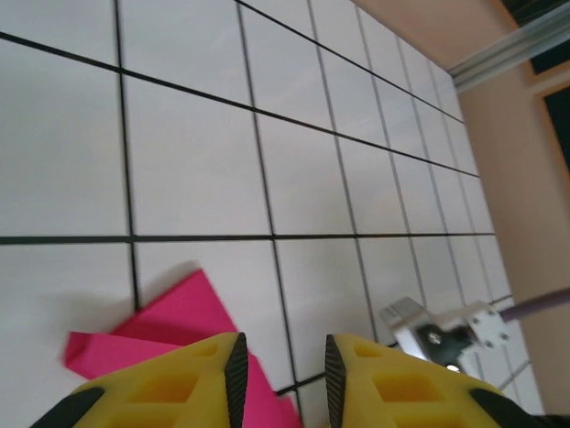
Which is at a greater distance from the camera, the surface at (481, 61) or the paper plane at (169, 328)? Answer: the surface at (481, 61)
Depth of the surface at (207, 201) from the viewer? Answer: 0.227 meters
Which one is farther, camera-wise: the surface at (474, 250) or the surface at (329, 299)? Answer: the surface at (474, 250)
